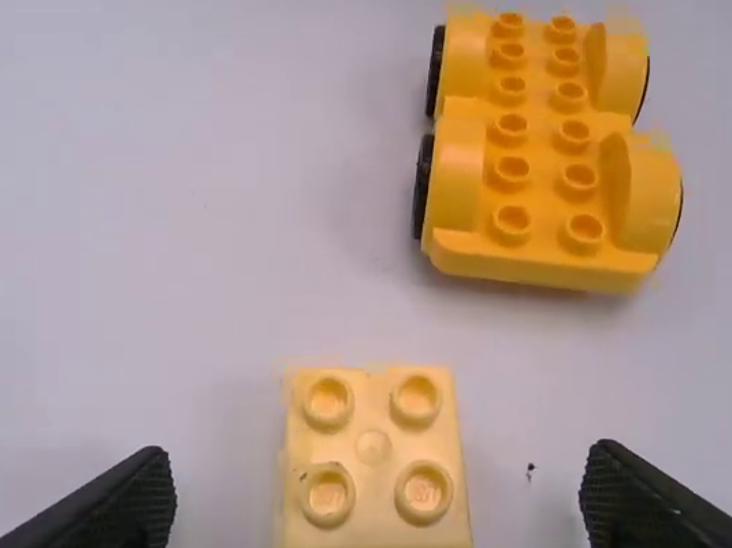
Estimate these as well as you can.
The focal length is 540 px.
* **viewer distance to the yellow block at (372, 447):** 3.6 inches
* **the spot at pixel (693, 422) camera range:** 4.6 inches
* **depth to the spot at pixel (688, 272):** 5.5 inches
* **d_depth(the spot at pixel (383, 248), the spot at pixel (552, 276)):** 0.9 inches
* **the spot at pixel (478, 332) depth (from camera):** 5.1 inches
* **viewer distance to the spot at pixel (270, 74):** 7.3 inches
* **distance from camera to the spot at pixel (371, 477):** 3.5 inches
